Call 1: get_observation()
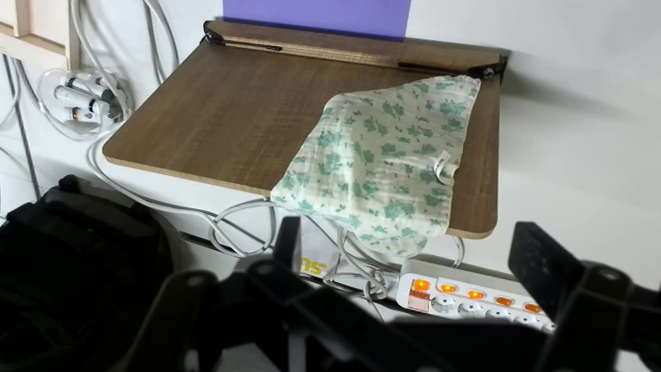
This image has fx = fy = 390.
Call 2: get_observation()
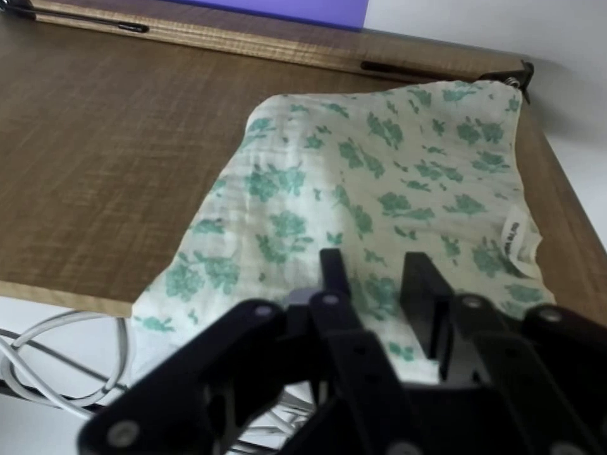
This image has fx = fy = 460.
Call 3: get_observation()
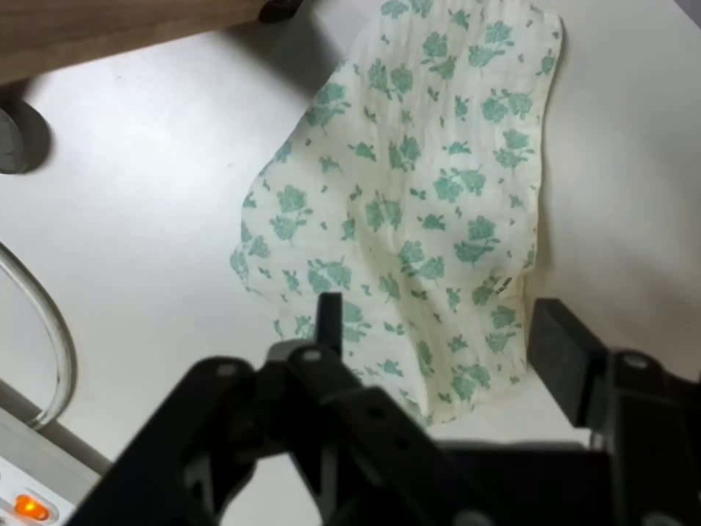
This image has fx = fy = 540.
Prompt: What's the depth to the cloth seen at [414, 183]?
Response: 12.0 in

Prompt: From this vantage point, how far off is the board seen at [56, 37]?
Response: 5.7 in

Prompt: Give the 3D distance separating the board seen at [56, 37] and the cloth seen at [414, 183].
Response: 7.8 in

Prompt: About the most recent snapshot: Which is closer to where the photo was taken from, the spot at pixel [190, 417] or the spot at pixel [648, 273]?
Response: the spot at pixel [190, 417]

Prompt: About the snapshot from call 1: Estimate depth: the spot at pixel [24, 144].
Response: 30.3 in

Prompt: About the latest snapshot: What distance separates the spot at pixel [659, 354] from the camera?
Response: 12.9 in

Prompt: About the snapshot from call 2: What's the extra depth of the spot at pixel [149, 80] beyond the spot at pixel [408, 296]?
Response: 4.7 in

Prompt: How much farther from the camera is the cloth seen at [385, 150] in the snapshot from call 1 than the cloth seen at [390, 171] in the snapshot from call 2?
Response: 5.8 in

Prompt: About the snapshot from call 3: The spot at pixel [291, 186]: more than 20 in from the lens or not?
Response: no

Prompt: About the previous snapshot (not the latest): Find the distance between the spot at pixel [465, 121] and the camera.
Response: 10.9 in

